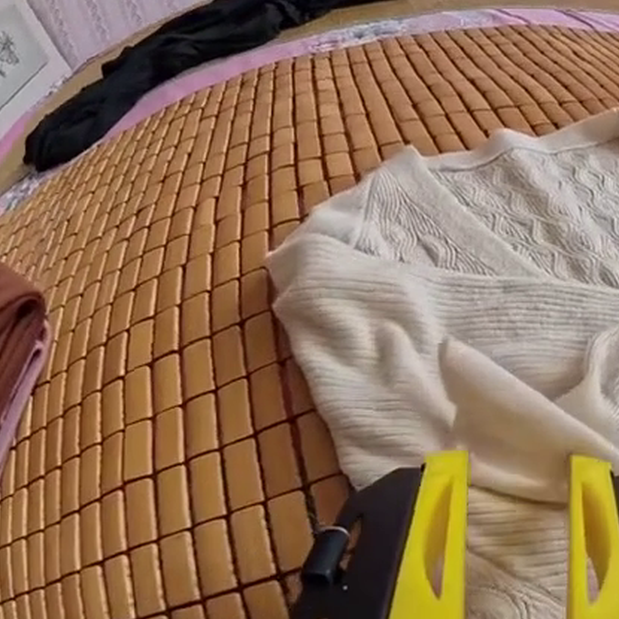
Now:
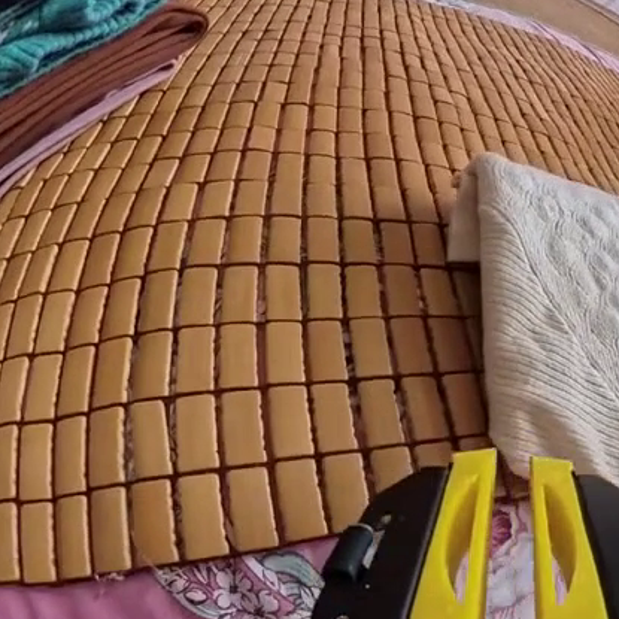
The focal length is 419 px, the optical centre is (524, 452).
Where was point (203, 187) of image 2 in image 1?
[103, 566]
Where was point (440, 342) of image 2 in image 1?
out of view
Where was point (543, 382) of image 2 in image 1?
out of view
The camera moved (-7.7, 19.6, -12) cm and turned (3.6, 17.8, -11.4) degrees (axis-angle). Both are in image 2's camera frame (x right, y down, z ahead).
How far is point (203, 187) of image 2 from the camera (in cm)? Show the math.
Match in image 1: (103, 566)
Lens distortion: too large to triangulate
Estimated depth ≈ 19.6 cm
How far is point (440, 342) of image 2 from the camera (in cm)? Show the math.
Match in image 1: out of view, so can't triangulate
Estimated depth ≈ 24.5 cm
